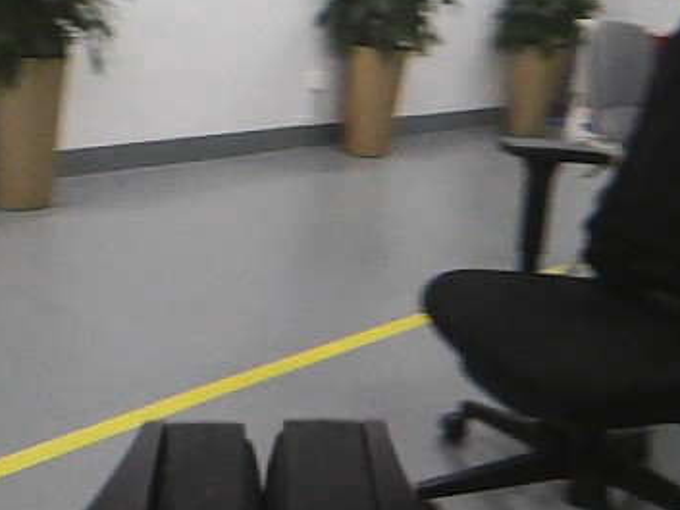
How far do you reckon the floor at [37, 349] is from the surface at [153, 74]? 172 cm
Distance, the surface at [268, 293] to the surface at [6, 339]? 80 cm
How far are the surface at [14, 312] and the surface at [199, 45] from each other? 174 cm
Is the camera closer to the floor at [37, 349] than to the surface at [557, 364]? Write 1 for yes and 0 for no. 0
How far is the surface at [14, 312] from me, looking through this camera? 242 cm
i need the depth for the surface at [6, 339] 228 cm
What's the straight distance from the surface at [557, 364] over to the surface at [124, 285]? 158 cm
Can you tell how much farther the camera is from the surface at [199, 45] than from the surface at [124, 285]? 113 cm
